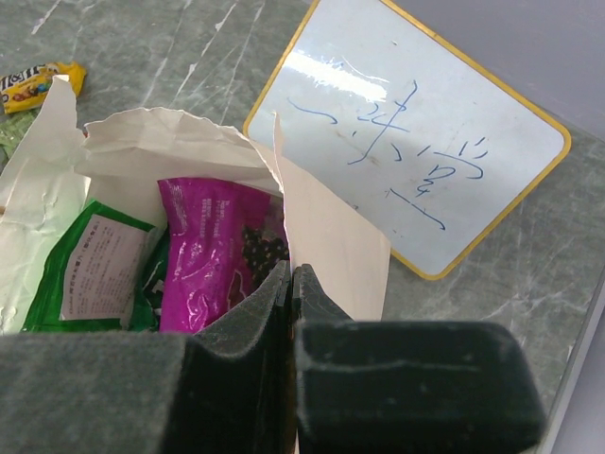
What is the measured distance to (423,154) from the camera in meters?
0.401

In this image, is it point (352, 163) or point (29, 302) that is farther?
point (352, 163)

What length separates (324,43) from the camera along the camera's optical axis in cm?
39.7

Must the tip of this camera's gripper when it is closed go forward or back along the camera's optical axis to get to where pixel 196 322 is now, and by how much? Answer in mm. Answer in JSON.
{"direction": "forward", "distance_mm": 131}

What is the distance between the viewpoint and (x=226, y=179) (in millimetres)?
301

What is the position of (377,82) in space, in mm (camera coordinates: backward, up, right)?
(-393, 150, 72)

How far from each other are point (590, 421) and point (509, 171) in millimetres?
322

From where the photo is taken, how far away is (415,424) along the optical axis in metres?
0.029

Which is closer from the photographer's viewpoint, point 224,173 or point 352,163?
point 224,173

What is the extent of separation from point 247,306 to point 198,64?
496 millimetres

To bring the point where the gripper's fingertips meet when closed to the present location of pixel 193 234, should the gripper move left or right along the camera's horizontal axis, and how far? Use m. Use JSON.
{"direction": "left", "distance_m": 0.089}

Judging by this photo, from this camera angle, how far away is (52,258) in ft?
0.802

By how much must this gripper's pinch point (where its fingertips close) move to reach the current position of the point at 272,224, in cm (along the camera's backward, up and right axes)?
(-18.2, 1.7, -3.0)

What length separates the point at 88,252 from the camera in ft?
0.875

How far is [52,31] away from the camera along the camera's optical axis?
1.687 feet

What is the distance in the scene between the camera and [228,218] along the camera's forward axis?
0.980 ft

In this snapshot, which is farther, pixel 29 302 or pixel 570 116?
pixel 570 116

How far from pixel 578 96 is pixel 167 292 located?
1.726 ft

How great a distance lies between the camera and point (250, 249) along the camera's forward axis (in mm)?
310

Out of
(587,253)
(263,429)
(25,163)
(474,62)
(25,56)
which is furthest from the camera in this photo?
(25,56)

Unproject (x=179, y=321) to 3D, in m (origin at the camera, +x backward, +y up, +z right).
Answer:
(-0.285, -0.074, -0.101)

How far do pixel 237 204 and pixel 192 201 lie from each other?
3.6 cm

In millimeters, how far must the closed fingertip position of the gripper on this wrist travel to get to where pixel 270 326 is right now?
65

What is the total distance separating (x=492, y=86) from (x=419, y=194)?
128 mm

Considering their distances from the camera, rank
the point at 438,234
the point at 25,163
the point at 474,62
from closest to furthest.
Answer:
the point at 25,163, the point at 474,62, the point at 438,234

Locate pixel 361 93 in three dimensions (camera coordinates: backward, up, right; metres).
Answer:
(-0.401, 0.142, 0.056)

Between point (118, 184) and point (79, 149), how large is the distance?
0.037 m
